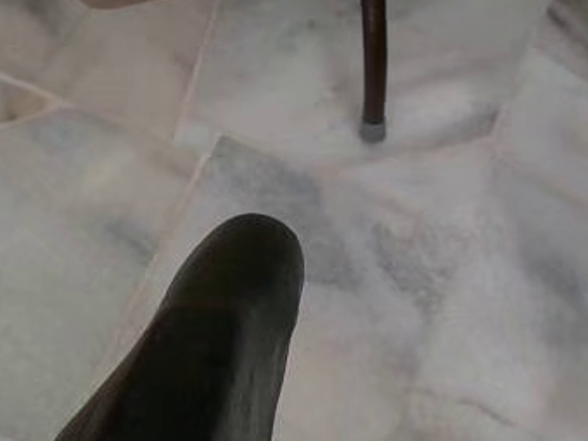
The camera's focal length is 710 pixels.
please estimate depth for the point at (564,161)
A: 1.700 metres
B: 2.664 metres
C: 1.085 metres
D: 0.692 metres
D: 0.692 metres
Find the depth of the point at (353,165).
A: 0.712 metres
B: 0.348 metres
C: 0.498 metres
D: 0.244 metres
A: 0.712 metres
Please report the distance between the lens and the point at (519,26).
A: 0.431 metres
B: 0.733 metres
B: 0.733 metres
